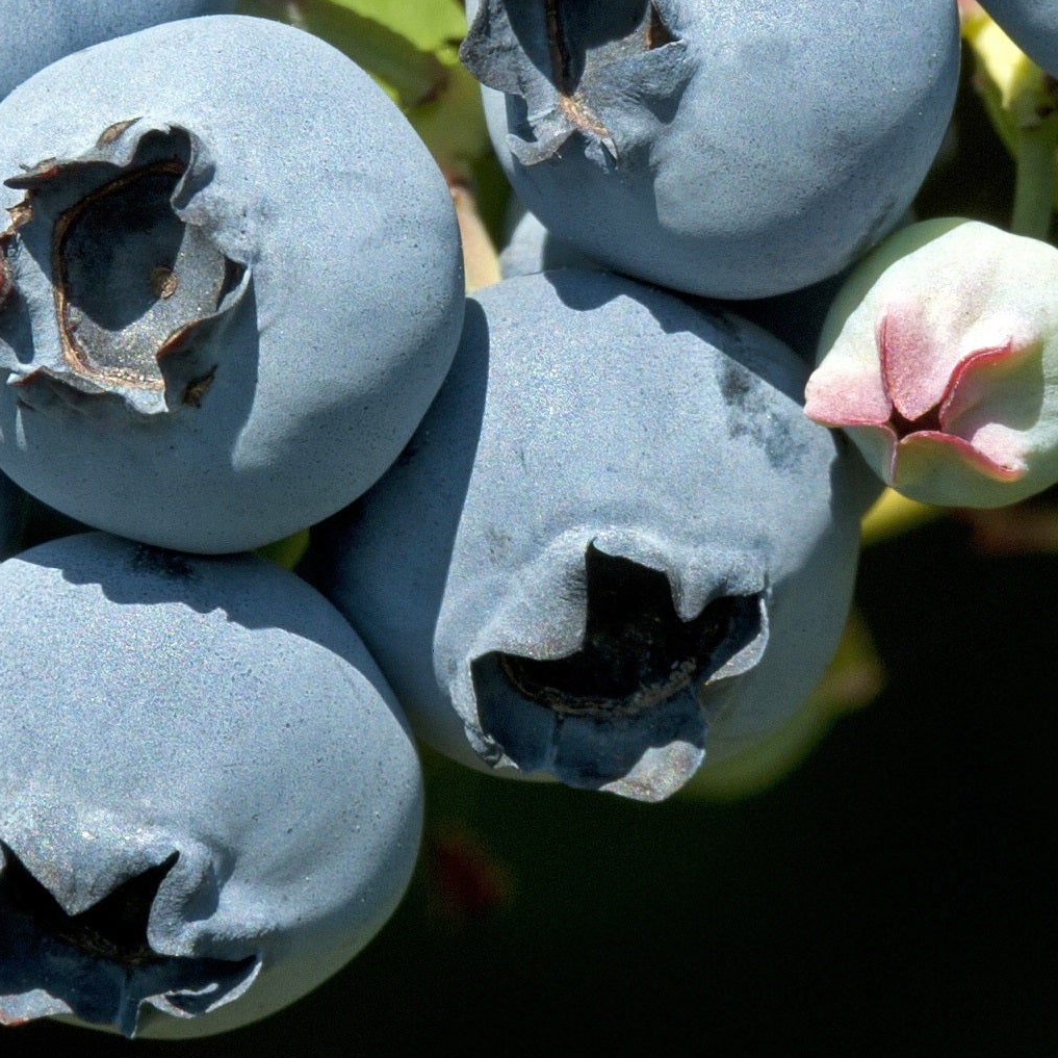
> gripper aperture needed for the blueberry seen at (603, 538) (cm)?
Approximately 1.5cm.
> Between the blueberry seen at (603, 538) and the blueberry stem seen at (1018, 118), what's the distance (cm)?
Approximately 2.0cm.
